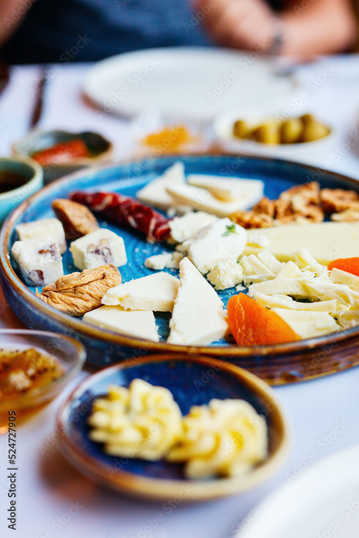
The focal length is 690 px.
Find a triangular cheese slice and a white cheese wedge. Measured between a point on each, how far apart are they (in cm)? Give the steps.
Triangular cheese slice: pixel (196, 310), depth ≈ 43.4 cm
White cheese wedge: pixel (205, 200), depth ≈ 55.5 cm
Gap in the image plane ≈ 8.1 cm
Depth gap = 55.5 − 43.4 = 12.1 cm
Distance = √(gap in the image plane² + depth gap²) = √(8.1² + 12.1²) = 14.6 cm
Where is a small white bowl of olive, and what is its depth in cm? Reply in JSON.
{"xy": [273, 134], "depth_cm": 64.8}
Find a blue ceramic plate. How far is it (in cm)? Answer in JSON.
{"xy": [187, 394], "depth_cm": 38.1}
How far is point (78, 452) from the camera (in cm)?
35.1
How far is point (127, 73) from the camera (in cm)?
79.6
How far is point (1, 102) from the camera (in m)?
0.76
